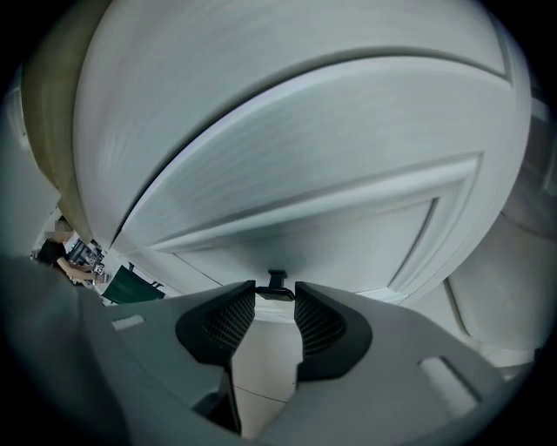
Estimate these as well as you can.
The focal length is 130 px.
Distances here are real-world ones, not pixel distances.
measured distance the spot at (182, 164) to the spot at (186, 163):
0.3 centimetres.
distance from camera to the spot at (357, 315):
5.4 centimetres.
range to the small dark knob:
11.6 centimetres.
